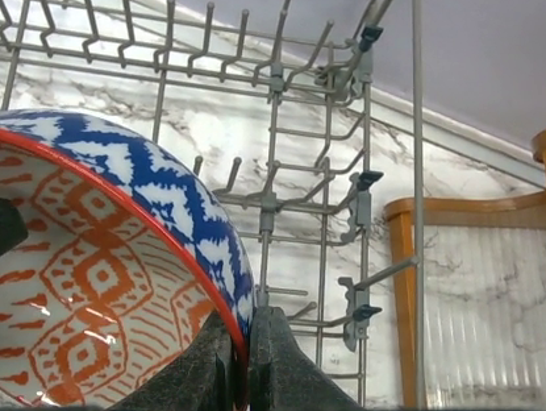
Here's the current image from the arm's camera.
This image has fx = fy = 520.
The spot at pixel (238, 290) is at a depth of 13 cm.
Looking through the camera, the bowl at pixel (71, 262) is about 18 cm away.
Looking at the spot at pixel (121, 270) and the spot at pixel (151, 57), the one further back is the spot at pixel (151, 57).
Between the spot at pixel (82, 223) and the spot at pixel (434, 243), the greater distance from the camera belongs to the spot at pixel (434, 243).
The depth of the spot at pixel (516, 378) is 42 cm.
